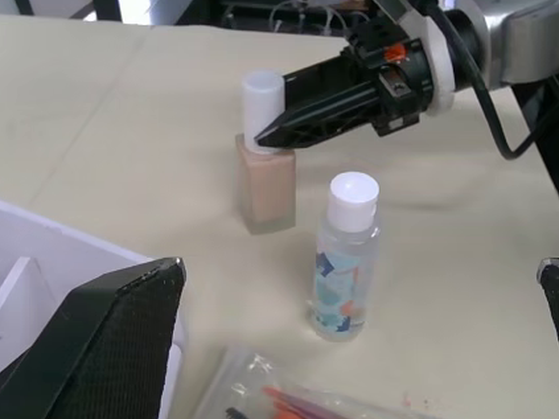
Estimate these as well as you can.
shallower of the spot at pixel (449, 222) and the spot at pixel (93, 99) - the spot at pixel (449, 222)
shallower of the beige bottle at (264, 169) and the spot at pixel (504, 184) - the beige bottle at (264, 169)
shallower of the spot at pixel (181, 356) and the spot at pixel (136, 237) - the spot at pixel (181, 356)
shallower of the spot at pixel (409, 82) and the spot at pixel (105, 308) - the spot at pixel (105, 308)
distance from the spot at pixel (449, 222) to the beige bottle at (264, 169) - 14.2 cm
